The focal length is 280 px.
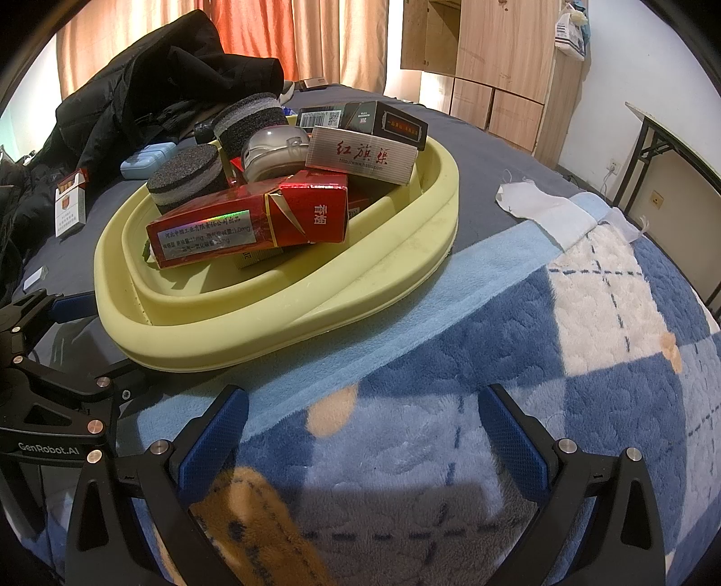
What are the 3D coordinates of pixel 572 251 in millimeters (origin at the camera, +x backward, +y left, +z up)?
(-169, -160, 37)

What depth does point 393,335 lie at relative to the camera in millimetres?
124

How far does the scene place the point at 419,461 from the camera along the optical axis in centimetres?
8.8

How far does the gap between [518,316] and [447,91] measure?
2.285 meters

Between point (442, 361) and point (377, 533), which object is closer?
point (377, 533)

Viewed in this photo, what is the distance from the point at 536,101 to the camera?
1.127m

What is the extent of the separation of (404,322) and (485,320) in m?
0.041

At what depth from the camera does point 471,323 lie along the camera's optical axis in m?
0.129

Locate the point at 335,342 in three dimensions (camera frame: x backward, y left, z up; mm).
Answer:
(-123, 11, -18)

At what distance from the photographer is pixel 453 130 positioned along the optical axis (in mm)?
323

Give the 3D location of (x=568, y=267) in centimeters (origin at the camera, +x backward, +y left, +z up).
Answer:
(-16.0, -14.4, 2.3)

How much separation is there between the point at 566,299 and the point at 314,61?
2.034 metres

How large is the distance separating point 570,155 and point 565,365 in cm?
212.8

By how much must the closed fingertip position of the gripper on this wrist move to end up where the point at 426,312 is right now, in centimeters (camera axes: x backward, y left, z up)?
(-0.2, -2.9, 3.1)

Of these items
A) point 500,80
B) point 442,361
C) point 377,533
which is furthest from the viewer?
point 500,80

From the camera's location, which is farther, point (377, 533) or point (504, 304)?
point (504, 304)

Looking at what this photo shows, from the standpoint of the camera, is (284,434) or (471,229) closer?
(284,434)

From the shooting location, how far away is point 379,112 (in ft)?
0.440

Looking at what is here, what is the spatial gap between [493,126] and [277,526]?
2.121 meters

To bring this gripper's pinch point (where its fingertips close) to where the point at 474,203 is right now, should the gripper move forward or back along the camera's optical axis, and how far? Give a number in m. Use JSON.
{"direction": "forward", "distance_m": 0.082}

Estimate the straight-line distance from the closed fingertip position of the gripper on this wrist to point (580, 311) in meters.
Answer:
0.135

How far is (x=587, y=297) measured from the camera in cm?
14.3

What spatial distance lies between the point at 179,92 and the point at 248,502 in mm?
657

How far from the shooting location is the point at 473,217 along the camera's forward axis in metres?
0.197

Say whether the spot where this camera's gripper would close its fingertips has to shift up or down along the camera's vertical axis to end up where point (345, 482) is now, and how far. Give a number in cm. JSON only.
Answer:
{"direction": "down", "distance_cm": 2.8}

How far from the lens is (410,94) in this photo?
1968 millimetres

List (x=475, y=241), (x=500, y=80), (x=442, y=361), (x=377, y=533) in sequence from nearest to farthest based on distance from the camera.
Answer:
(x=377, y=533)
(x=442, y=361)
(x=475, y=241)
(x=500, y=80)
